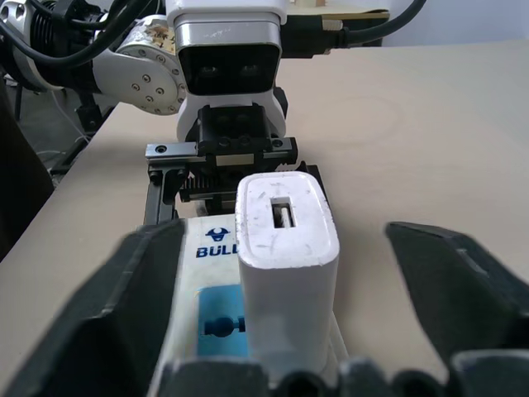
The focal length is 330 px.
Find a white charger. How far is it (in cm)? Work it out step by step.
Position in the image: (287, 237)
Endpoints: (241, 279), (336, 270)
Size in pixels = √((336 − 241)² + (279 − 270)²) = 95 px
Real size ≈ 2.6 cm
Distance from the camera = focal length × real size / size in pixels = 330 × 2.6 / 95 = 9.0 cm
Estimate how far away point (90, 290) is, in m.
0.061
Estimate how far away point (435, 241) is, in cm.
8.0
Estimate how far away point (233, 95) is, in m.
0.183
